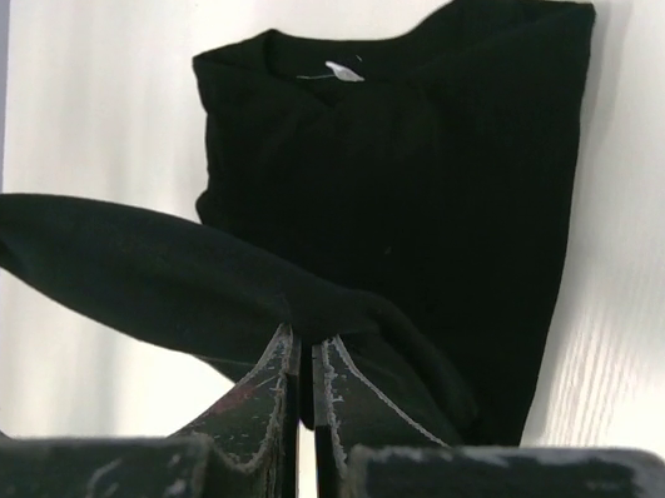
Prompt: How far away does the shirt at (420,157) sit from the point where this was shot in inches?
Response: It's 11.8 inches away.

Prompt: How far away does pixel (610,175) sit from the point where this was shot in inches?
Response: It's 9.9 inches away.

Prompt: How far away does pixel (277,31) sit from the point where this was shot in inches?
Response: It's 14.7 inches away.

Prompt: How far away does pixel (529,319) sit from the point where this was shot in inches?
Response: It's 10.7 inches away.

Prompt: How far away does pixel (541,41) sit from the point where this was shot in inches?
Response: It's 10.3 inches away.

